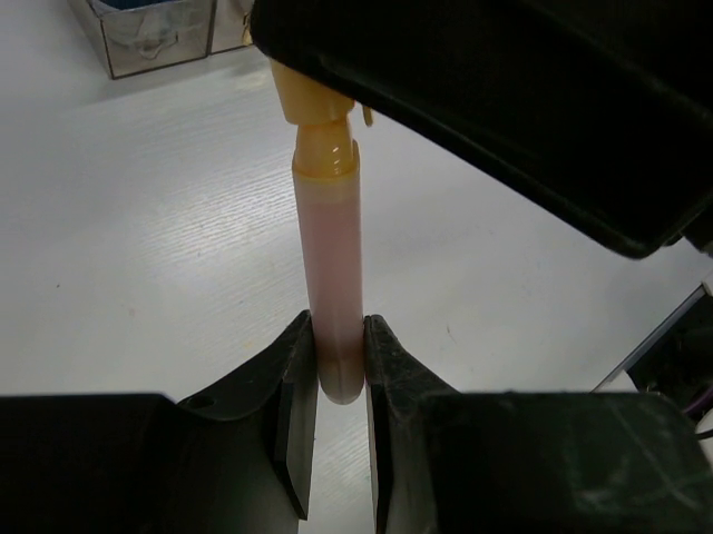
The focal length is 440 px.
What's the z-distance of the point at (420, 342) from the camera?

Estimated at 37 centimetres.

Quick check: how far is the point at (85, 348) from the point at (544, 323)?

Best guess: 39 centimetres.

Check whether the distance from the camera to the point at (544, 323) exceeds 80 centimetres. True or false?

false

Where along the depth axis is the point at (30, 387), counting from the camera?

Estimated at 26 centimetres.

